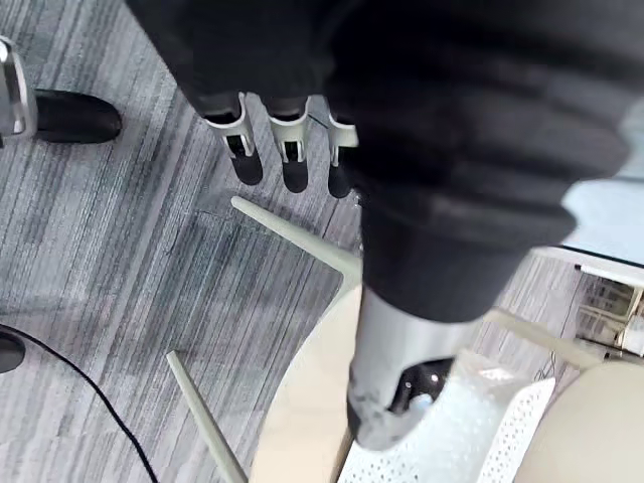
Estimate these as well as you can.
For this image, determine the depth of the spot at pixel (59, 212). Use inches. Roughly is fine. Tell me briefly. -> The z-distance from the camera to the spot at pixel (59, 212) is 19 inches.
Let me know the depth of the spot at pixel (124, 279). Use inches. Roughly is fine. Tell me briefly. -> The spot at pixel (124, 279) lies at roughly 22 inches from the camera.
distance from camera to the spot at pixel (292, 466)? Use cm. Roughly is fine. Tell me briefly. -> The distance from the camera to the spot at pixel (292, 466) is 30 centimetres.
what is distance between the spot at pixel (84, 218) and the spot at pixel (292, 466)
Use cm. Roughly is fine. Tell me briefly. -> The distance from the spot at pixel (84, 218) to the spot at pixel (292, 466) is 49 centimetres.
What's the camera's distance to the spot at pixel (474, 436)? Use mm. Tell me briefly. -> Looking through the camera, the spot at pixel (474, 436) is about 264 millimetres away.
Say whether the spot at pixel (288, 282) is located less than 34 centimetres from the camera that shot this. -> no
